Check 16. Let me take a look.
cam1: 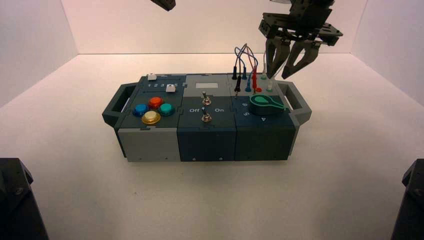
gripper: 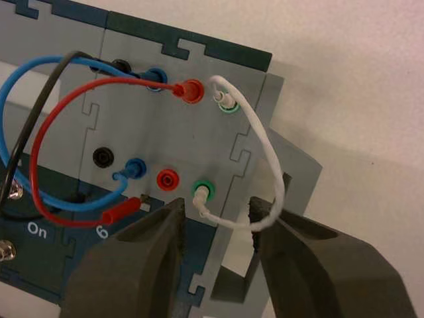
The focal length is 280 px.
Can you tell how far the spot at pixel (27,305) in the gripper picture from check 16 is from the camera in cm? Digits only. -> 34.0
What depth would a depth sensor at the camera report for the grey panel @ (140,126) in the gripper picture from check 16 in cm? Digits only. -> 17.7
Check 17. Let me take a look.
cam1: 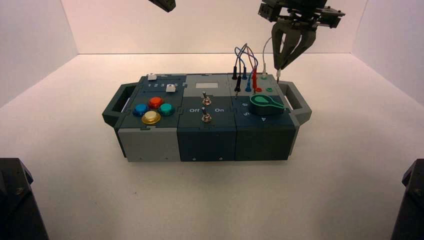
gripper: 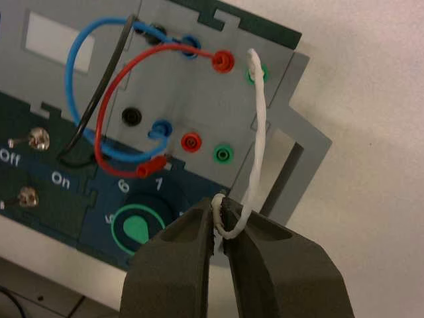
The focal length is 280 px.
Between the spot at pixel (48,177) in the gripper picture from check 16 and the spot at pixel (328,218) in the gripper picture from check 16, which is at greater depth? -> spot at pixel (328,218) in the gripper picture from check 16
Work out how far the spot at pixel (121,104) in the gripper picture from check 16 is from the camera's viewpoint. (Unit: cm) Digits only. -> 17.6
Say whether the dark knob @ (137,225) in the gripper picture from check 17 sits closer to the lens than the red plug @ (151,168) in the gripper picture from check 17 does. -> no
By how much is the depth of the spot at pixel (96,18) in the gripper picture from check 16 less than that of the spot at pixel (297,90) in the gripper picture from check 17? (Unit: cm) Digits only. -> 9.4
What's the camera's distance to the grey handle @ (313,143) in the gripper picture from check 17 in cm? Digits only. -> 19.0
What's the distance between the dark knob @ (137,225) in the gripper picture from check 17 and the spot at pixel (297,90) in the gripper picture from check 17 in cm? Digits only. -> 18.2
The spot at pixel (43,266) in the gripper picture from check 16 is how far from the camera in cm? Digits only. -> 21.3
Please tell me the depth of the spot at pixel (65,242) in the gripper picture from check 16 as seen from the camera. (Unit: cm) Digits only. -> 20.5
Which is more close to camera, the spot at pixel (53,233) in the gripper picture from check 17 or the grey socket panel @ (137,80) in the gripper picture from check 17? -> grey socket panel @ (137,80) in the gripper picture from check 17
